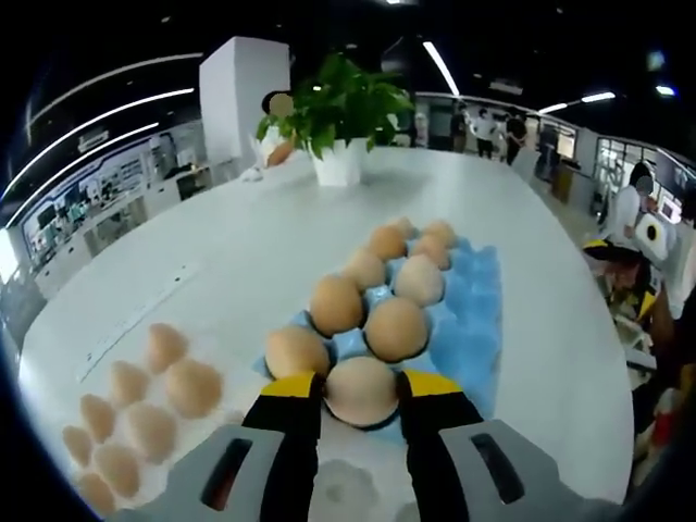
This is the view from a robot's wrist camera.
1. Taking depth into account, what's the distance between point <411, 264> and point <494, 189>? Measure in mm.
Best guess: 609 mm.
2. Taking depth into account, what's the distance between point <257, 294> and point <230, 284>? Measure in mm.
Best guess: 50 mm.
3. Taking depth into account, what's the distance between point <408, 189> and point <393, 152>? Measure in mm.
Best guess: 820 mm.
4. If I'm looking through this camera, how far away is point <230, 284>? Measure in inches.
About 10.2 in.
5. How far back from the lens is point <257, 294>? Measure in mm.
Maybe 243 mm.
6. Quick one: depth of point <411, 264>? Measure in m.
Point <411, 264> sits about 0.180 m away.
